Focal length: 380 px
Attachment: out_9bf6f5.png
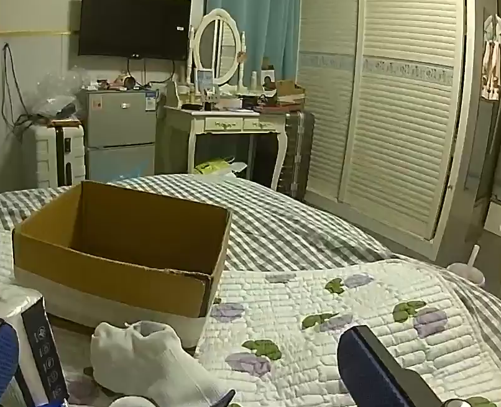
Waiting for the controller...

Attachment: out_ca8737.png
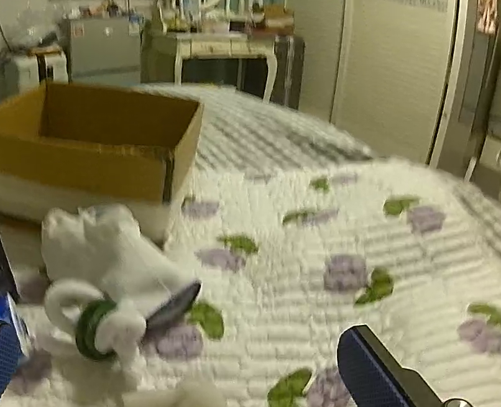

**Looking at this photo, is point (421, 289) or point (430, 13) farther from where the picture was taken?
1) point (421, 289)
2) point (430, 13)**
2)

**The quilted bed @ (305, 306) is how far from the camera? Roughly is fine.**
0.3 m

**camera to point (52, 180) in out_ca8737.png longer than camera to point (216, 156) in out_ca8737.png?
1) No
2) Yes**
1)

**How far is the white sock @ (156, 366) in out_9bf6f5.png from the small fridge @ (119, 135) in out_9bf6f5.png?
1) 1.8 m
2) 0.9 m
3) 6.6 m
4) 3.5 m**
1)

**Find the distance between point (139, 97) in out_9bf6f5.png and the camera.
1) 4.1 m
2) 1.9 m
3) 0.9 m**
2)

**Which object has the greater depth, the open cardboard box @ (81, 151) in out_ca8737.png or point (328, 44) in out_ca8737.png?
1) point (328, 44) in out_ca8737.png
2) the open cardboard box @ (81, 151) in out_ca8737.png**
1)

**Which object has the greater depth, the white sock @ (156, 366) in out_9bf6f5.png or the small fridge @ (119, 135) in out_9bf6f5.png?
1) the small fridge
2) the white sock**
1)

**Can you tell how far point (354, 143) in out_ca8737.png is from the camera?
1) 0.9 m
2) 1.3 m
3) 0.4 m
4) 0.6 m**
4)

